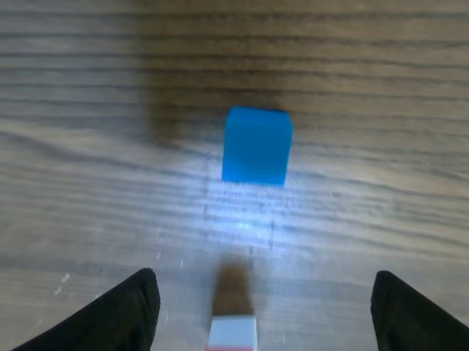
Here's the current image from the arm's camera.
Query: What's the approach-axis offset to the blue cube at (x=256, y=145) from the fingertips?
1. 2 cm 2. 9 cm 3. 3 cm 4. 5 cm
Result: 4. 5 cm
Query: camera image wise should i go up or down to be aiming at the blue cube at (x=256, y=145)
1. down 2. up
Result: 2. up
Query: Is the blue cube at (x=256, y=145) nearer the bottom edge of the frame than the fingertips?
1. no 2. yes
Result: 1. no
